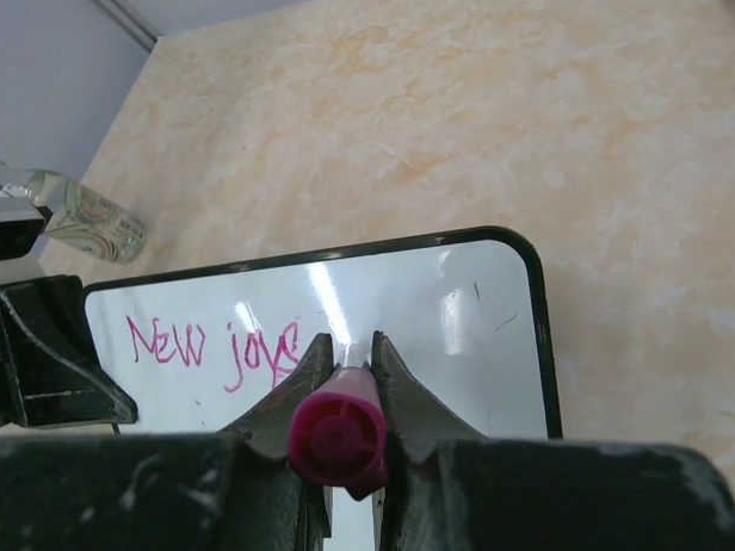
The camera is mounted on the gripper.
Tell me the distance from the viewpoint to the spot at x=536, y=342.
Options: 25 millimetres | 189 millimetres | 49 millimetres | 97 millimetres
189 millimetres

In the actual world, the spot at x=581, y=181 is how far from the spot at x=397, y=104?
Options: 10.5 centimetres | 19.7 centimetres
19.7 centimetres

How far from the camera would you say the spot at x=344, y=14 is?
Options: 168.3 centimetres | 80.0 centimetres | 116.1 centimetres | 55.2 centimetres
55.2 centimetres

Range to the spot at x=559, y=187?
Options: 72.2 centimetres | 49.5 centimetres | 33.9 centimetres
33.9 centimetres

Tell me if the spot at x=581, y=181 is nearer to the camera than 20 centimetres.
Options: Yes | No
No

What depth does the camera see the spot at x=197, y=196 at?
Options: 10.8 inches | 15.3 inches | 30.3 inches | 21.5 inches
21.5 inches

